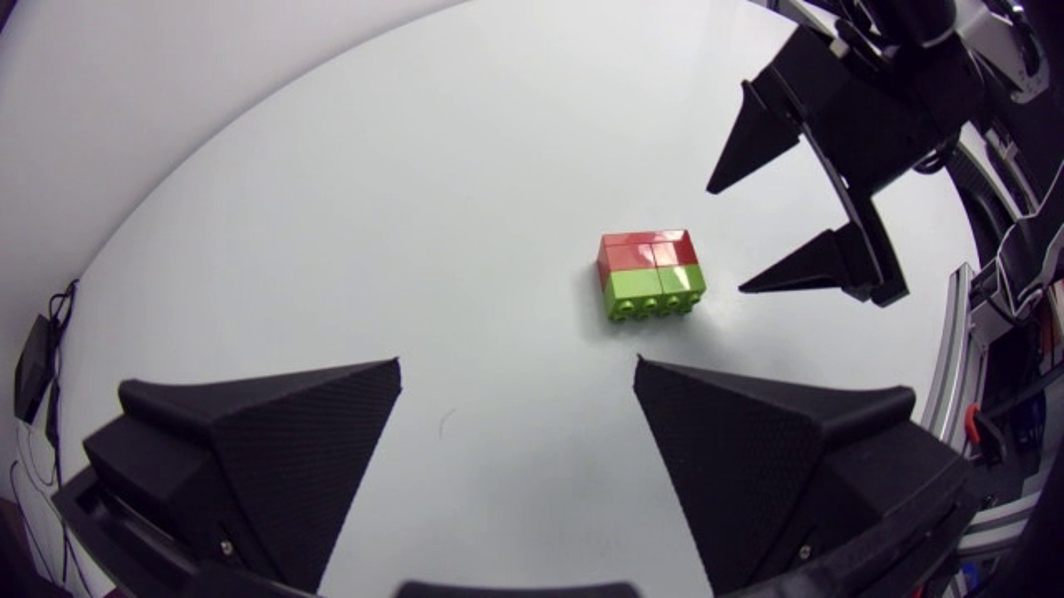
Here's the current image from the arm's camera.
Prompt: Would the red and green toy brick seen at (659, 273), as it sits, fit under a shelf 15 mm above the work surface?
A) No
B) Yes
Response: A)

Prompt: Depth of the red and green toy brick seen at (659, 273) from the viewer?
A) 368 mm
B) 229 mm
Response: B)

